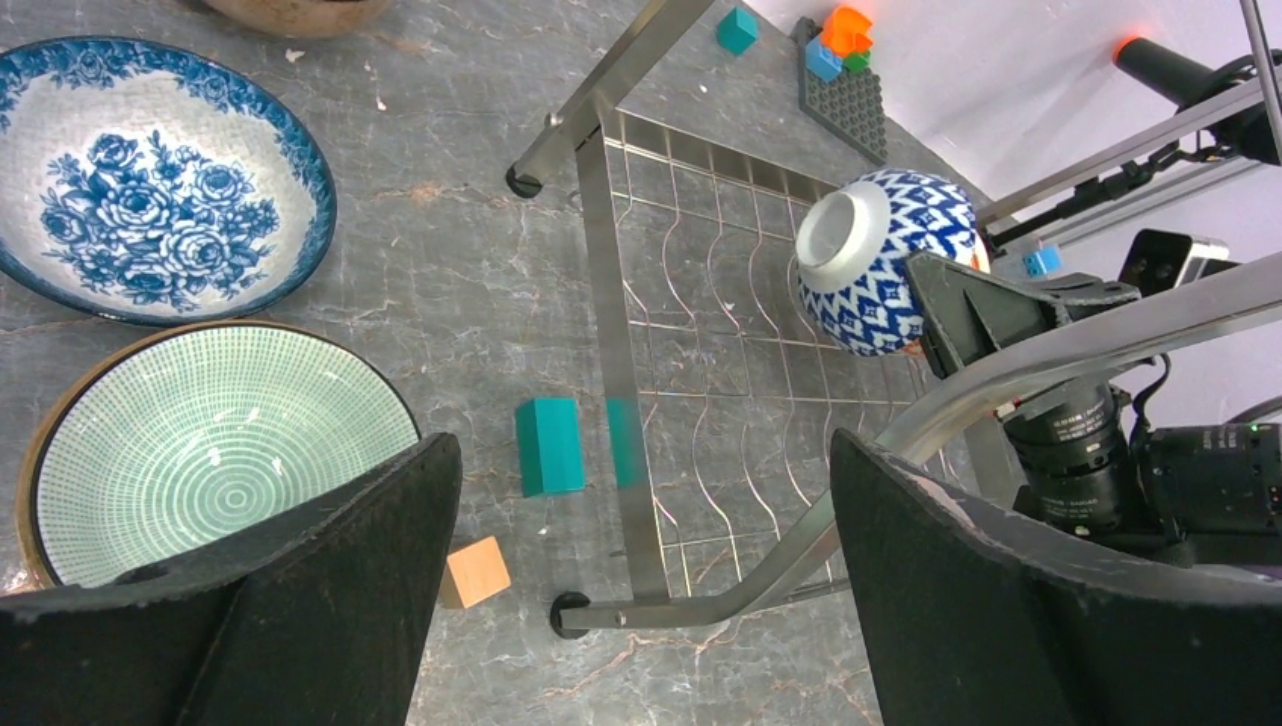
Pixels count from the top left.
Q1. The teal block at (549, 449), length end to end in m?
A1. 0.050 m

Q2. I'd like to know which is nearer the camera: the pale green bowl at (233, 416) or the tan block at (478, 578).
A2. The pale green bowl

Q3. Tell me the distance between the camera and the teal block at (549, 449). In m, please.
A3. 0.340 m

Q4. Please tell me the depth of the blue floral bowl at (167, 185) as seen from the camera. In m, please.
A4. 0.282 m

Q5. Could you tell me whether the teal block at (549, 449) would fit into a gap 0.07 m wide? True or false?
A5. True

